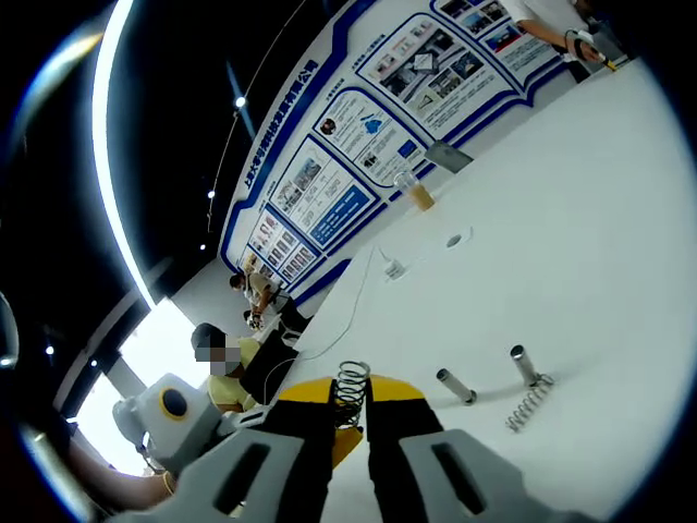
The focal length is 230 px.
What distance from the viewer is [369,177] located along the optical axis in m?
2.23

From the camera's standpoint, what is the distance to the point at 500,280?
266mm

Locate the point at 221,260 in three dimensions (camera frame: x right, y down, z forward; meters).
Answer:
(-2.951, -0.191, 4.580)

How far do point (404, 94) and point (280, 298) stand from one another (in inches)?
100.70

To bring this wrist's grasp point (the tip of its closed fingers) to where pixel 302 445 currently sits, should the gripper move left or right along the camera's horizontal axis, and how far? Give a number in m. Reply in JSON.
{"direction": "left", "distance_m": 0.018}

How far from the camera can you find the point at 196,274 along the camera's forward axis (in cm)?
410.9

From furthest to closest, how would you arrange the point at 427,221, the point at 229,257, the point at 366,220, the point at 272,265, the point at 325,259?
1. the point at 229,257
2. the point at 272,265
3. the point at 325,259
4. the point at 366,220
5. the point at 427,221

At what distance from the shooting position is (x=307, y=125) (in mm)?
2067

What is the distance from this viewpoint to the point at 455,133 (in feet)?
5.30

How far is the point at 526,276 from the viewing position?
0.23 m

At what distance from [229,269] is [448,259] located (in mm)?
5118

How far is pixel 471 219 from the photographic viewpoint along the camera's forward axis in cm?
47.0

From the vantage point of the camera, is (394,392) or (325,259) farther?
(325,259)

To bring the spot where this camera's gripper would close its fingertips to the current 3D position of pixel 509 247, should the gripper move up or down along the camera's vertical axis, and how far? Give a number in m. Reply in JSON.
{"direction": "up", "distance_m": 0.095}

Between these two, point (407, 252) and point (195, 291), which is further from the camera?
point (195, 291)

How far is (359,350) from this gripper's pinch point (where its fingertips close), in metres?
0.33

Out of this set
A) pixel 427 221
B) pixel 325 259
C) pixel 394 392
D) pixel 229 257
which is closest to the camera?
pixel 394 392

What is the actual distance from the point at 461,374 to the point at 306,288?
3807 millimetres

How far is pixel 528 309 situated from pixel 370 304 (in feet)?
1.36

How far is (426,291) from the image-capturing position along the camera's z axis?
41.4 cm

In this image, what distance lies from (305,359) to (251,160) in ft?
9.42

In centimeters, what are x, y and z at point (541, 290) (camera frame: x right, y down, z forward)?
(21.4, 2.4, 19.3)

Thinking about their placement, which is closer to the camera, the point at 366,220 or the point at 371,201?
the point at 371,201

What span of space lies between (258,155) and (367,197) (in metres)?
1.53

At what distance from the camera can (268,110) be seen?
2.05 m

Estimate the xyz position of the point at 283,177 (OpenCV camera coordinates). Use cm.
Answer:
(-85.7, -115.2, 261.0)

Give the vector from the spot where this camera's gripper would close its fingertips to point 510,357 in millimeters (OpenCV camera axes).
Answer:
(153, 26, 50)
